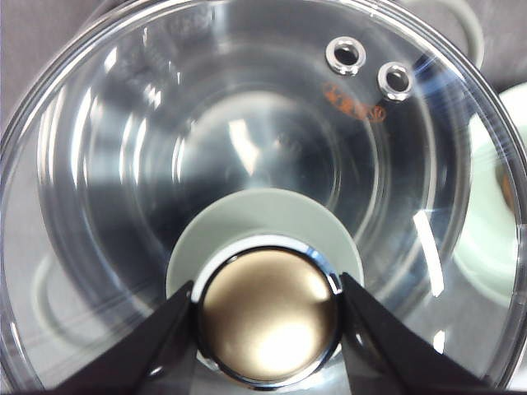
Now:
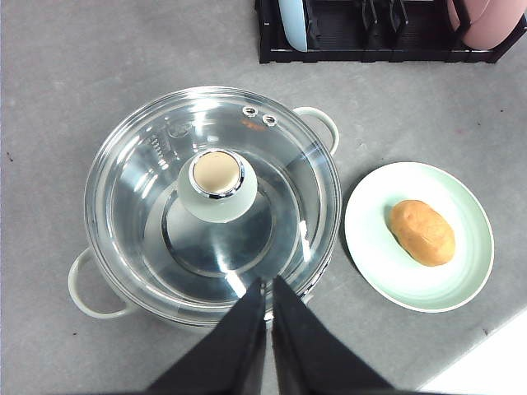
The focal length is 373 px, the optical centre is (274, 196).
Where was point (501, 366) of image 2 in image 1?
out of view
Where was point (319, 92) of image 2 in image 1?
out of view
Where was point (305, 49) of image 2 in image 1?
out of view
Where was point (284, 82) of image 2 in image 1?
out of view
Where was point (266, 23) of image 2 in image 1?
out of view
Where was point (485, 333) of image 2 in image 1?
out of view
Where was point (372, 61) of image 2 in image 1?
out of view
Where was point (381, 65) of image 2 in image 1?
out of view
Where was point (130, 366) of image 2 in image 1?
hidden
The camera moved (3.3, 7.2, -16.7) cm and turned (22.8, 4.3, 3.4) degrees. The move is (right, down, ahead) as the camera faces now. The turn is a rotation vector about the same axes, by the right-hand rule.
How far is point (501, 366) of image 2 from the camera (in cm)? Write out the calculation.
Match in image 1: out of view, so can't triangulate
Estimated depth ≈ 47.3 cm
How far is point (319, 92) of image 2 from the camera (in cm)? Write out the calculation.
Match in image 1: out of view, so can't triangulate
Estimated depth ≈ 59.0 cm
